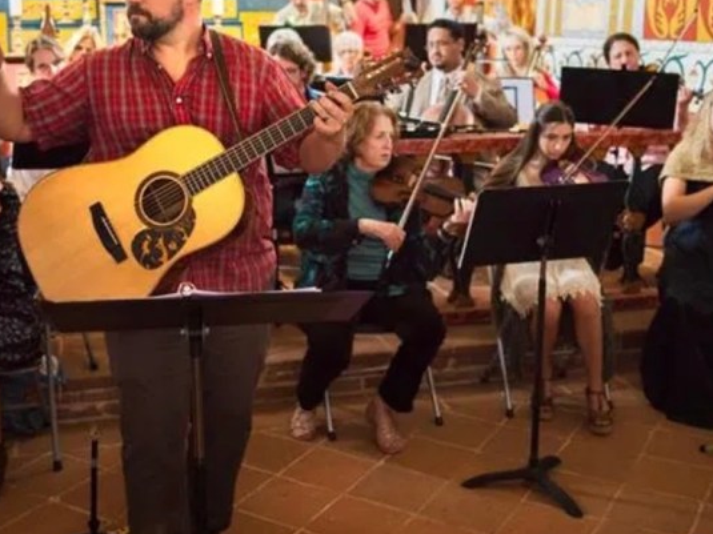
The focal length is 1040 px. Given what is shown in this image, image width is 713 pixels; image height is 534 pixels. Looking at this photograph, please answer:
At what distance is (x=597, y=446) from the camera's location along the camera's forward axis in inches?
169

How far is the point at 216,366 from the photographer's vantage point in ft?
9.18

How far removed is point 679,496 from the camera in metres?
3.88

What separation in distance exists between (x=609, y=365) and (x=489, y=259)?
129cm

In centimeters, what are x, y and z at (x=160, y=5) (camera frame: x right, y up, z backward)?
(-49, 66, -258)

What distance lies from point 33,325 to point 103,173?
1.39 metres

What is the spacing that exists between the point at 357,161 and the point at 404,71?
1518 millimetres

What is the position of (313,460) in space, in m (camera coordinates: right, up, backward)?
(-0.17, -0.76, -4.10)

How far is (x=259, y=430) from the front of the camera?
437 cm

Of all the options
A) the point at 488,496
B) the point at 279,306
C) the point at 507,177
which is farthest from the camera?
the point at 507,177

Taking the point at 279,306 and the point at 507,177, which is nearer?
the point at 279,306

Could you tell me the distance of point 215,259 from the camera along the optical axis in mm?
2738

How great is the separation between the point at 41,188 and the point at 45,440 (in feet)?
6.22

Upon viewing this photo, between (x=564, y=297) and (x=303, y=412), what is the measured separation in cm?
121

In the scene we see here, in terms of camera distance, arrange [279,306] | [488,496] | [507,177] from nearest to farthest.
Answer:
[279,306] → [488,496] → [507,177]

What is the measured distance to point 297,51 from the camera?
5.74m

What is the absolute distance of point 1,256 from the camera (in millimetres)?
3836

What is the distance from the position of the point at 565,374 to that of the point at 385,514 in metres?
1.72

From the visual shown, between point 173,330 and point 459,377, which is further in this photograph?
point 459,377

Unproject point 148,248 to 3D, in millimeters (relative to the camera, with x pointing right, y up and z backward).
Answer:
(-532, 48, -2643)

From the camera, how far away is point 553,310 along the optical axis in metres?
4.47

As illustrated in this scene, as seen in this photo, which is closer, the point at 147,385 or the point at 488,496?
the point at 147,385

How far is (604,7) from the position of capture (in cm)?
826
